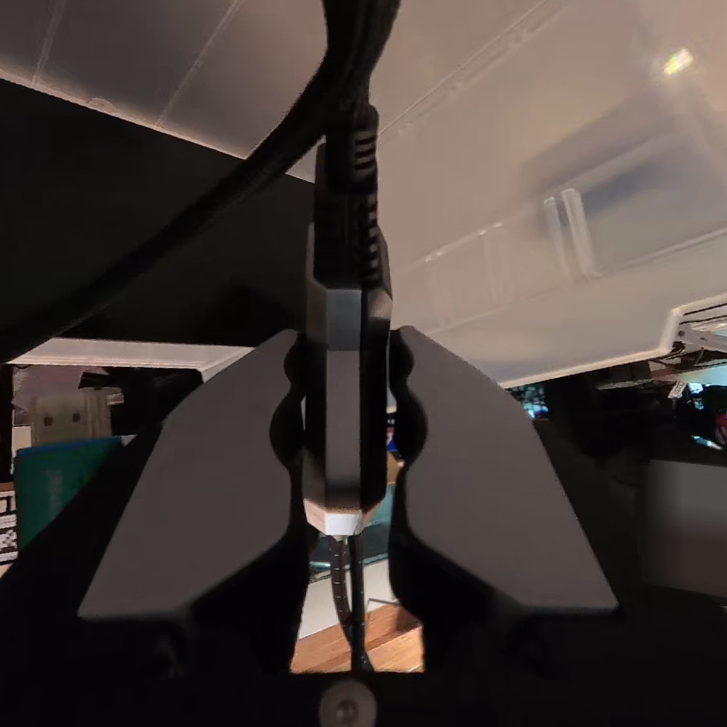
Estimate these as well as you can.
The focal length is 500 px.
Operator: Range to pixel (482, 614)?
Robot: Estimated at 2.6 inches.
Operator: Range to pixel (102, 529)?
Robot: Estimated at 2.9 inches.
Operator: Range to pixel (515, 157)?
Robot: Estimated at 7.9 inches.
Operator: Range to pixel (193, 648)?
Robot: Estimated at 2.4 inches.
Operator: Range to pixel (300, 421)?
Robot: Estimated at 4.1 inches.
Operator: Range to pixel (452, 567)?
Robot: Estimated at 2.7 inches.
